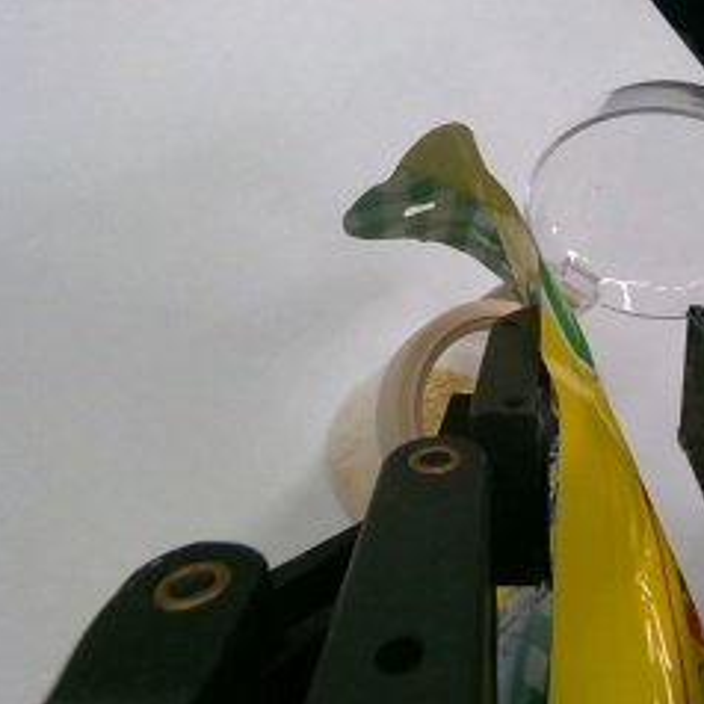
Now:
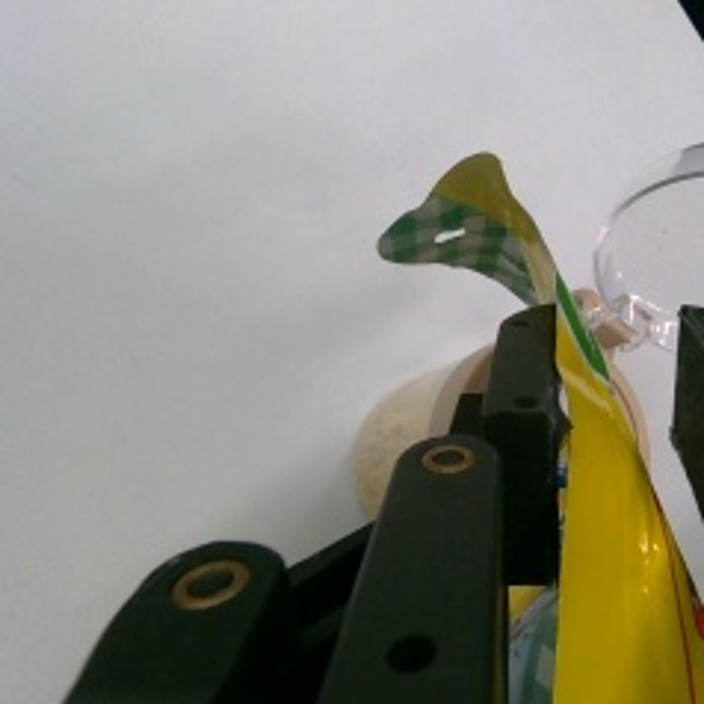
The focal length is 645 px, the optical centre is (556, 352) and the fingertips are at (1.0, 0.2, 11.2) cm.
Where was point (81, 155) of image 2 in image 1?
[46, 173]
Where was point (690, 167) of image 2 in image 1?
[619, 105]
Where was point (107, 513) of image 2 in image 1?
[82, 512]
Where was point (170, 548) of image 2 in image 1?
[147, 546]
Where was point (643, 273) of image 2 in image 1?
[578, 224]
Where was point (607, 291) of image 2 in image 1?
[546, 248]
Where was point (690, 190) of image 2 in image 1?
[620, 129]
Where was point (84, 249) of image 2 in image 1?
[51, 261]
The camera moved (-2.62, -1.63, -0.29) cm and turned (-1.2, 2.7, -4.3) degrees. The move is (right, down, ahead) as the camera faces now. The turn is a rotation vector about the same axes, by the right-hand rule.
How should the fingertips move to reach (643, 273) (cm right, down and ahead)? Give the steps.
In image 1: (578, 224)
Lens distortion: small
Corrected for the turn = (578, 224) rotated by (1.2, -2.7, 4.3) degrees = (558, 211)
Disparity in x = 558 − 643 = -85 px
Pixels from centre = 558 − 556 = 2 px
Depth = (focal length × move right − pixels from centre × move ahead) / disparity = (645 × (-2.62) − 2 × (-0.29)) / (-85) = (-1689.9 − (-0.58)) / (-85) = -1689.32 / (-85) = 19.9 cm
Right of the camera = (x − centre x) × depth / focal length = (643 − 556) × 19.9 / 645 = 2.7 cm
Down from the camera = (y − centre y) × depth / focal length = (273 − 352) × 19.9 / 645 = -2.4 cm
From the fingertips = (right, down, depth) − fingertips = (2.7, -2.4, 19.9) − (1.0, 0.2, 11.2) = (1.7, -2.6, 8.7) cm
Between the fingers? no
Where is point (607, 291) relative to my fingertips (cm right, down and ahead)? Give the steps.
In image 1: (546, 248)
Lens distortion: small
Corrected for the turn = (546, 248) rotated by (1.2, -2.7, 4.3) degrees = (524, 232)
Disparity in x = 524 − 607 = -83 px
Pixels from centre = 524 − 556 = -32 px
Depth = (focal length × move right − pixels from centre × move ahead) / disparity = (645 × (-2.62) − (-32) × (-0.29)) / (-83) = (-1689.9 − 9.28) / (-83) = -1699.18 / (-83) = 20.5 cm
Right of the camera = (x − centre x) × depth / focal length = (607 − 556) × 20.5 / 645 = 1.6 cm
Down from the camera = (y − centre y) × depth / focal length = (291 − 352) × 20.5 / 645 = -1.9 cm
From the fingertips = (right, down, depth) − fingertips = (1.6, -1.9, 20.5) − (1.0, 0.2, 11.2) = (0.6, -2.1, 9.3) cm
Between the fingers? no
